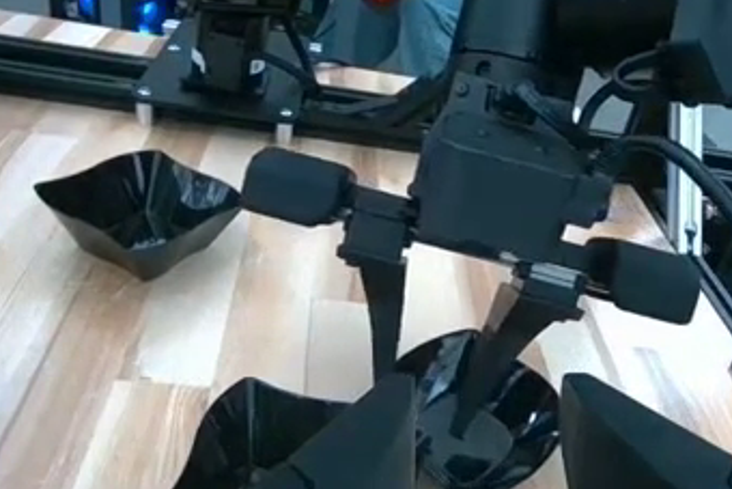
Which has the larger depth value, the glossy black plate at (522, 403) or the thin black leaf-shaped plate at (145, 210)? The thin black leaf-shaped plate
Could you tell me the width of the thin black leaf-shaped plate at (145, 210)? 3.3 in
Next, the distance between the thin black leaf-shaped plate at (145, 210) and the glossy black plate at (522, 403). 10.1 in
